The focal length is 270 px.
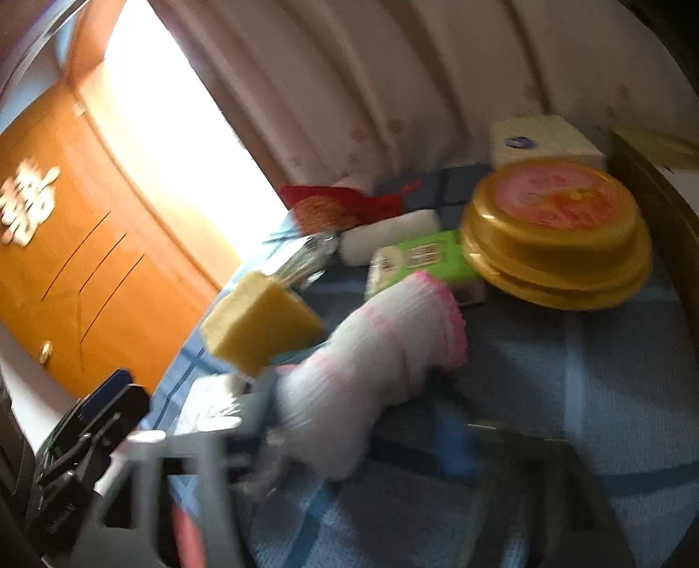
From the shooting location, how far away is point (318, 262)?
8.10 inches

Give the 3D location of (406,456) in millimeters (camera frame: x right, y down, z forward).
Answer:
(24, 70, 105)

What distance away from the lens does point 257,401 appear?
0.088 m

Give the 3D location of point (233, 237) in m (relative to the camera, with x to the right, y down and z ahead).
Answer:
(-0.587, -0.315, 1.211)

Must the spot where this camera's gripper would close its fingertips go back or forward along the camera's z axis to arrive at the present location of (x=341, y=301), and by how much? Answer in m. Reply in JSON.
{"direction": "forward", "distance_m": 0.072}

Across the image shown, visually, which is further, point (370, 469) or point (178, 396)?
point (178, 396)

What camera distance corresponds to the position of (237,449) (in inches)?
2.69

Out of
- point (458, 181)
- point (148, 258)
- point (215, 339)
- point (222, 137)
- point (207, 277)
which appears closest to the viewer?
point (215, 339)

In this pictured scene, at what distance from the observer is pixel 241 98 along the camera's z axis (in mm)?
326

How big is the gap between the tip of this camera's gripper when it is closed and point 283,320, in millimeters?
65

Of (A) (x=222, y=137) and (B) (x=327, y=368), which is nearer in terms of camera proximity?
(B) (x=327, y=368)

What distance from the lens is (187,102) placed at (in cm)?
61.7

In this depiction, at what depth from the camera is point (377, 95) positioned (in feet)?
0.744

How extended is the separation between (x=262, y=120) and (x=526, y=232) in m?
0.348

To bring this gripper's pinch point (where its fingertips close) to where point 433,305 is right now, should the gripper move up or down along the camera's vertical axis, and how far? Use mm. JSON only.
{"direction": "up", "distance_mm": 35}

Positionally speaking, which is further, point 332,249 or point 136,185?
point 136,185

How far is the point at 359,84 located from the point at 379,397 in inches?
11.50

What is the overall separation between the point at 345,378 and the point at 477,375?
66 mm

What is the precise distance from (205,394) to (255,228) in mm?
1055

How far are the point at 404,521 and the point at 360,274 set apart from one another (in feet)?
0.566

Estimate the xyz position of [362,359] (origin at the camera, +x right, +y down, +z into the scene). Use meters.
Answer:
(0.004, 0.022, 0.100)

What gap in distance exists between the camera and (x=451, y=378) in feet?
0.399

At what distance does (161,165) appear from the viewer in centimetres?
85.5

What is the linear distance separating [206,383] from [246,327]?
0.057 metres

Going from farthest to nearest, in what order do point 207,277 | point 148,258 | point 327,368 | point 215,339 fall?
point 207,277 → point 148,258 → point 215,339 → point 327,368

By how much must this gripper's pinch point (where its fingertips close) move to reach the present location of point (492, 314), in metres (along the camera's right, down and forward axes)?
(0.075, -0.029, 0.005)

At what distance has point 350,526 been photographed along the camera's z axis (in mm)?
90
